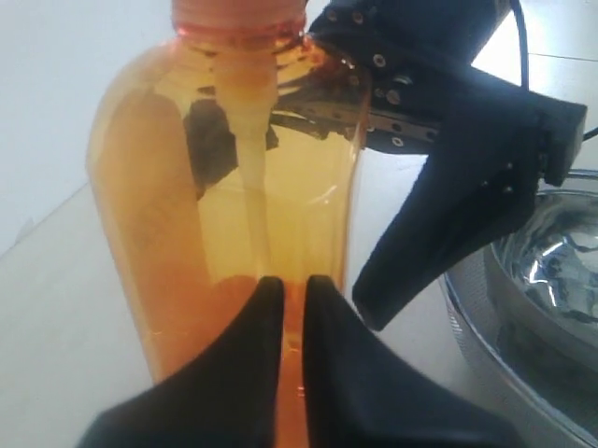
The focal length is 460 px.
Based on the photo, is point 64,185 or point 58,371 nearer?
point 58,371

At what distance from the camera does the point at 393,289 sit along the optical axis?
170 mm

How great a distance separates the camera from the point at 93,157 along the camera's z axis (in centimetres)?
43.3

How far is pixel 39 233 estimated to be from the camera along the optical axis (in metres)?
0.382

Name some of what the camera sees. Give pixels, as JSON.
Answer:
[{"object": "orange bottle", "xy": [160, 234]}]

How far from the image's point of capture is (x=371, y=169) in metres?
0.466

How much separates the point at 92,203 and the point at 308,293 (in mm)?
359

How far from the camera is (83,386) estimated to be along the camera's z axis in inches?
10.81

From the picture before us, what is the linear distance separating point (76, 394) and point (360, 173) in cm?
30.0

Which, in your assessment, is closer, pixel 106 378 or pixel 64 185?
pixel 106 378

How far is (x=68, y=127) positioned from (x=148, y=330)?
7.87 inches

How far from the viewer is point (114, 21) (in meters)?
0.427

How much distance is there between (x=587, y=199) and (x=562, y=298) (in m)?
0.069

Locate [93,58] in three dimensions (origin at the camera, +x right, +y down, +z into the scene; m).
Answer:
(-0.180, -0.128, 0.410)

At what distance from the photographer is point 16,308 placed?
0.322 m

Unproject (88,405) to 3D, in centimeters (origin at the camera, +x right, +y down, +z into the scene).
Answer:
(-11.9, 11.6, 26.6)

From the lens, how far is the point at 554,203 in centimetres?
30.3

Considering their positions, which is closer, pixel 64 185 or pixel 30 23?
pixel 30 23
